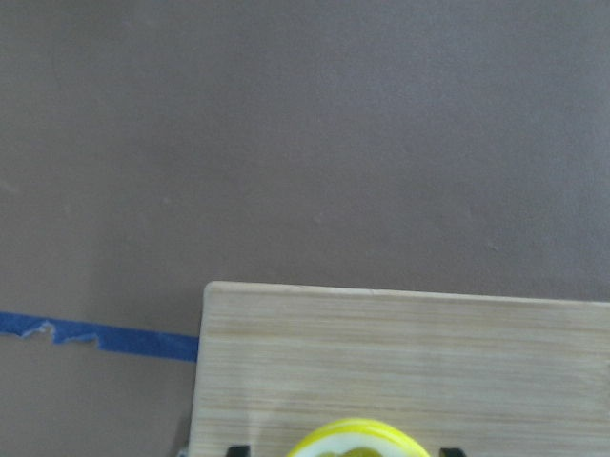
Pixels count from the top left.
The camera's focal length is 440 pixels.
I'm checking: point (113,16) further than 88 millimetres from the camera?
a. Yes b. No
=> a. Yes
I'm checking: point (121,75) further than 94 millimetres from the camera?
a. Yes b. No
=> a. Yes
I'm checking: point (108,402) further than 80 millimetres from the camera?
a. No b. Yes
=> b. Yes
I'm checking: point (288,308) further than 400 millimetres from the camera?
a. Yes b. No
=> b. No
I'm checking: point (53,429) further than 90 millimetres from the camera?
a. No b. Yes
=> b. Yes
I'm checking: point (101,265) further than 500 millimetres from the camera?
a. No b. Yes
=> a. No
